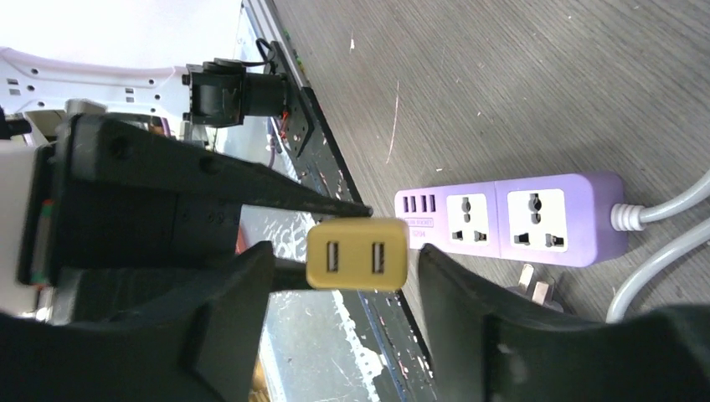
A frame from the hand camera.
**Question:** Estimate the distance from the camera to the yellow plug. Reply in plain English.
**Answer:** About 138 mm from the camera.

